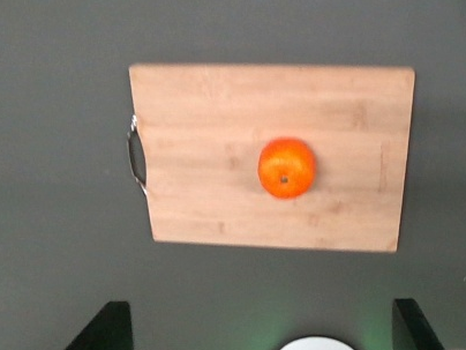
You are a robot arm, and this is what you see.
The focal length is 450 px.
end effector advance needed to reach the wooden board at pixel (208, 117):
15.1 inches.
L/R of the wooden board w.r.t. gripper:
Left.
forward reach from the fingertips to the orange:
13.2 inches.
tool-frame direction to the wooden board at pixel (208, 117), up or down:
Up.
